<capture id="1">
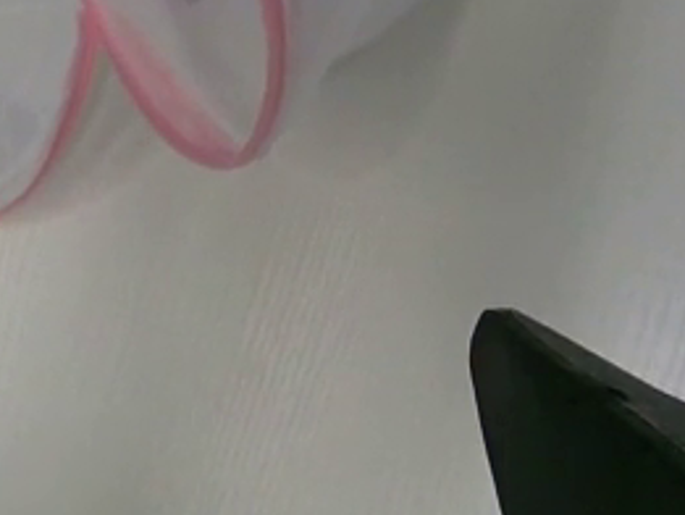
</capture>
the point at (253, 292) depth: 36 centimeters.
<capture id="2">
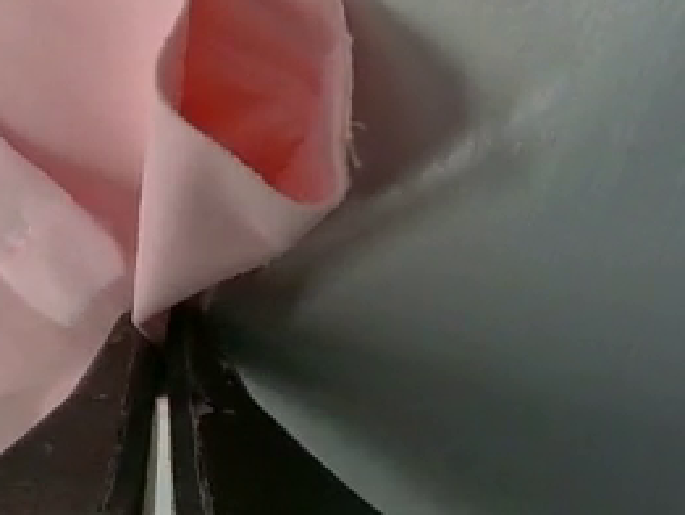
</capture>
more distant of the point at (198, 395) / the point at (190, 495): The point at (198, 395).
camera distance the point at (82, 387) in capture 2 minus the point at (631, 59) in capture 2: 3 centimeters.
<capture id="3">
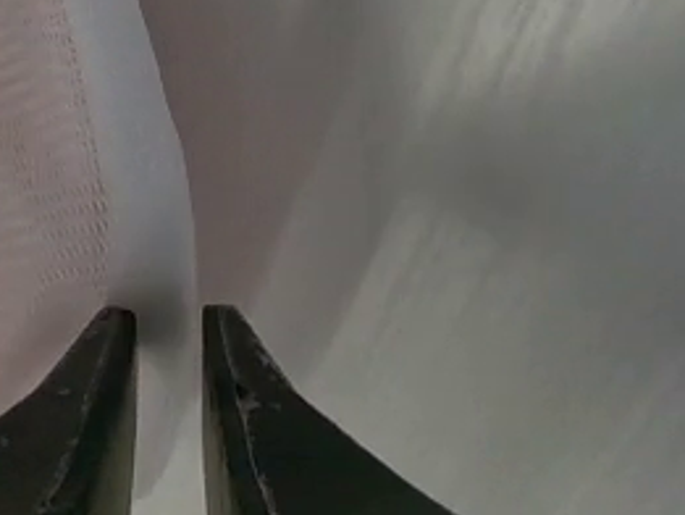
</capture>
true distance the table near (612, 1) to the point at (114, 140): 7 centimeters.
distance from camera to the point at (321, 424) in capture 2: 13 centimeters.
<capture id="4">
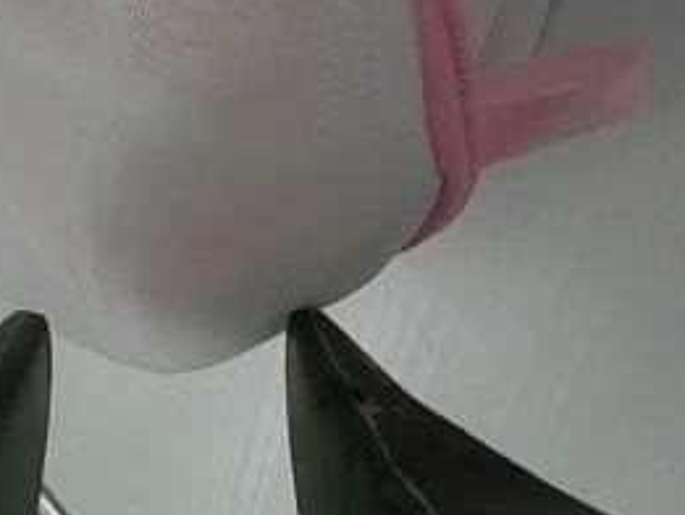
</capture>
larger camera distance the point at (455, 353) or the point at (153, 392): The point at (153, 392).
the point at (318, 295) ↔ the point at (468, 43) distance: 4 centimeters.
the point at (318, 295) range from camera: 14 centimeters.
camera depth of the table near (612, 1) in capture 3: 15 centimeters.
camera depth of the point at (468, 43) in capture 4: 11 centimeters.
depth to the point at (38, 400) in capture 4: 13 centimeters.
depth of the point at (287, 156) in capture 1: 36 centimeters.
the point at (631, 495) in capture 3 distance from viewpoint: 17 centimeters.
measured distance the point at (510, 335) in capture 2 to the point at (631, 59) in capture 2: 3 centimeters.
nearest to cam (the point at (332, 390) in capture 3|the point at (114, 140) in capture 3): The point at (114, 140) in capture 3.
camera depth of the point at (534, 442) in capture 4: 23 centimeters.
